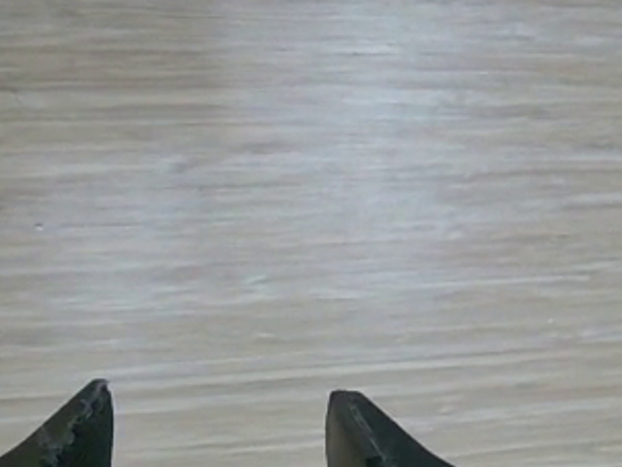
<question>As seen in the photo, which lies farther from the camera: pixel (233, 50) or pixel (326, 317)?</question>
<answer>pixel (326, 317)</answer>
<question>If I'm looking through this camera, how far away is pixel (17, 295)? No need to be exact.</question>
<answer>280 mm</answer>
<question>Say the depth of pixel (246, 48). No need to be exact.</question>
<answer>274 mm</answer>
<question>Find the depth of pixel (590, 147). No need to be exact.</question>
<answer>321 mm</answer>
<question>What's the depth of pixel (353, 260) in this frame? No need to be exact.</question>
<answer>310 mm</answer>
